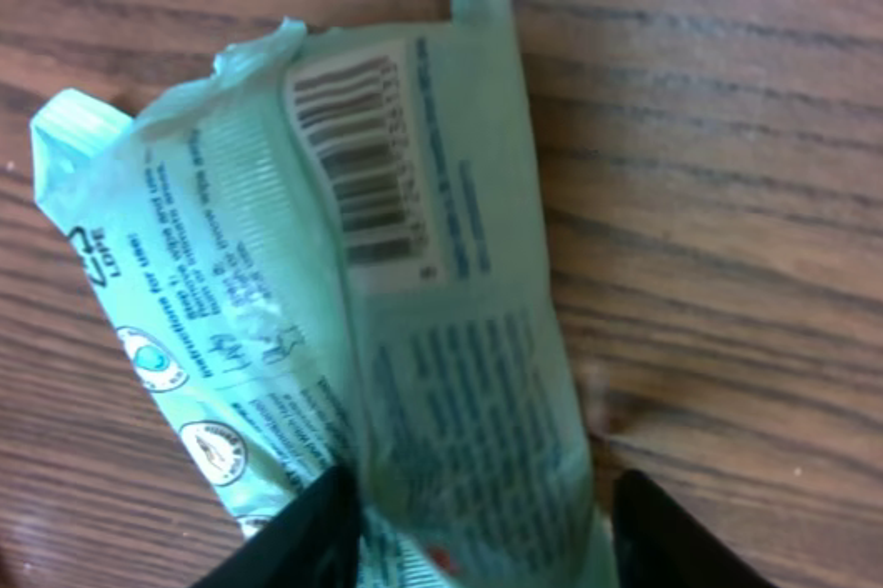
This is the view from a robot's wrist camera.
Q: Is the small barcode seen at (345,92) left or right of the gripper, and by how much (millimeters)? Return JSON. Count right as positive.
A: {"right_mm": -19}
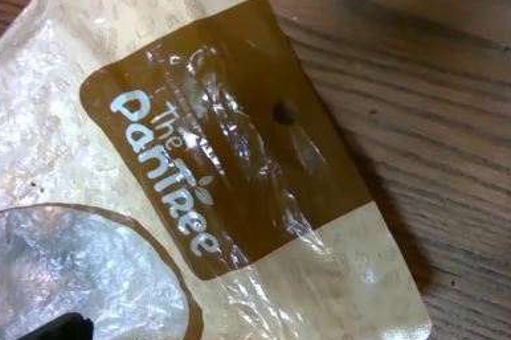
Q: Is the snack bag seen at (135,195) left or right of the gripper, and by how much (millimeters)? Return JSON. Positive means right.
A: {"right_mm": -57}
